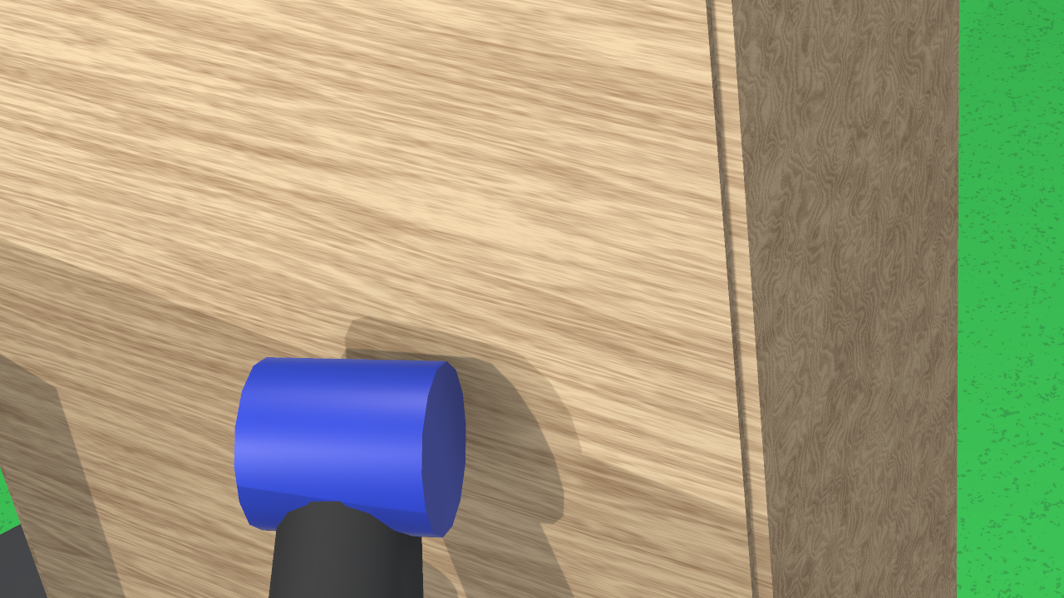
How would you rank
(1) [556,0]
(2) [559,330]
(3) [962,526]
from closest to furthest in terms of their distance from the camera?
(1) [556,0] < (2) [559,330] < (3) [962,526]

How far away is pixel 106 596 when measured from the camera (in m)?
1.19

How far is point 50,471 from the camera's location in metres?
1.14

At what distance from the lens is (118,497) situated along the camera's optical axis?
111.6 cm

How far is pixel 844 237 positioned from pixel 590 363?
4.54 inches

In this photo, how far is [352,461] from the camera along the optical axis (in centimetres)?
84.6

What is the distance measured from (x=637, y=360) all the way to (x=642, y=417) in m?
0.03

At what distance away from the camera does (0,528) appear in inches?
96.57

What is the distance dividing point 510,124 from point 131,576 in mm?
475

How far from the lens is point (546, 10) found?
2.469ft

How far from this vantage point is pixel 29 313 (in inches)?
41.60

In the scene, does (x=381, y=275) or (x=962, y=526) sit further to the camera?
(x=962, y=526)

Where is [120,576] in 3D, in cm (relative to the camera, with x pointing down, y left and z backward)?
(15.5, 22.9, -116.6)

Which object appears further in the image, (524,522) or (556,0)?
(524,522)

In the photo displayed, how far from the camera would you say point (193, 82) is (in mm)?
882

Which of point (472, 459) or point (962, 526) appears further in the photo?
point (962, 526)

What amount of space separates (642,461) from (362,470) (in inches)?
4.61

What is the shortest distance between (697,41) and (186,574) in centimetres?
52.5

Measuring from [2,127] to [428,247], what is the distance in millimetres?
240

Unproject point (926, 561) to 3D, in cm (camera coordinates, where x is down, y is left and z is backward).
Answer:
(13.3, -19.9, -105.9)

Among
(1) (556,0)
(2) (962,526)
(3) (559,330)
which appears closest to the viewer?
(1) (556,0)

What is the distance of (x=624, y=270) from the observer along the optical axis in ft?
2.65

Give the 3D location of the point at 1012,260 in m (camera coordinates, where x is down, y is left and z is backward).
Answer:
(-0.049, -0.603, -2.632)
